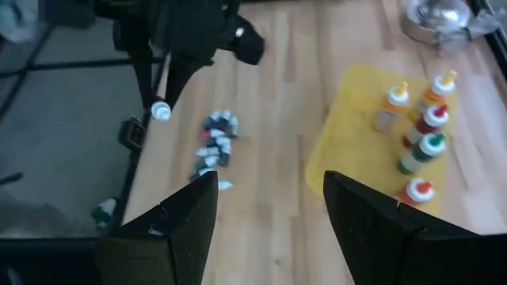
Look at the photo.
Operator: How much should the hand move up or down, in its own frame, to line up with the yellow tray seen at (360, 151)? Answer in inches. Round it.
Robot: 5 in down
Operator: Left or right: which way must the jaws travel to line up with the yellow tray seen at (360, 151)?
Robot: right
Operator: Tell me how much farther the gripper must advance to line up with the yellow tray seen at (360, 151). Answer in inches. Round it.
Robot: 13 in
